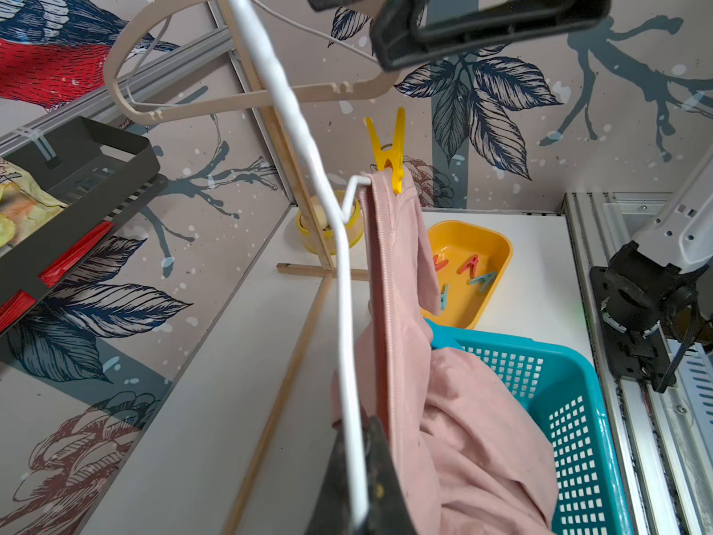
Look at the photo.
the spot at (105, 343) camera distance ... 0.517 meters
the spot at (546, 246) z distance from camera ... 0.626 meters
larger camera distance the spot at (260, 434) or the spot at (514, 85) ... the spot at (514, 85)
